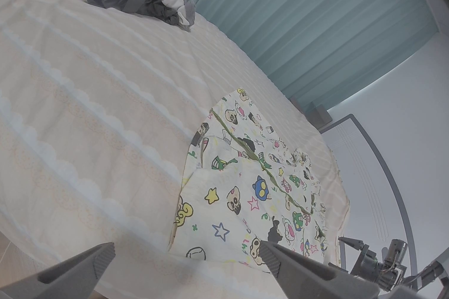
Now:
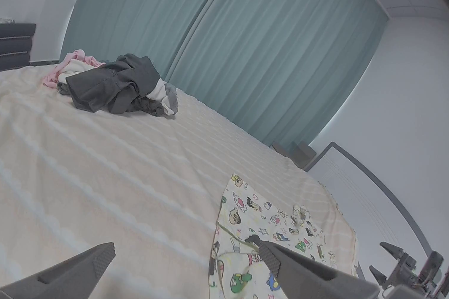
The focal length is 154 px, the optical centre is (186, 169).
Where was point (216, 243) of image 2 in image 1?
[206, 124]
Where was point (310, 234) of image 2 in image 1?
[306, 177]
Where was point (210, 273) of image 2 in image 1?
[192, 144]
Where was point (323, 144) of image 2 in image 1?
[341, 114]
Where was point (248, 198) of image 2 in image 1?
[251, 113]
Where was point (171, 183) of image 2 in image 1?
[170, 67]
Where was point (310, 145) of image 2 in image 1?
[328, 110]
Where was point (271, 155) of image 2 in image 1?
[286, 103]
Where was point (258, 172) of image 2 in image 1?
[267, 104]
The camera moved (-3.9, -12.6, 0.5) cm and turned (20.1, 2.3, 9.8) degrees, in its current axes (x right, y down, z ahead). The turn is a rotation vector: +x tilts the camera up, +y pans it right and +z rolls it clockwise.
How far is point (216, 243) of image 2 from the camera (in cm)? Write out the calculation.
Match in image 1: (206, 124)
Lens distortion: too large to triangulate
Depth by eye ≈ 26.5 cm
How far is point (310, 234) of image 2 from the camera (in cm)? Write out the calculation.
Match in image 1: (306, 177)
Lens distortion: too large to triangulate
Depth by eye ≈ 45.5 cm
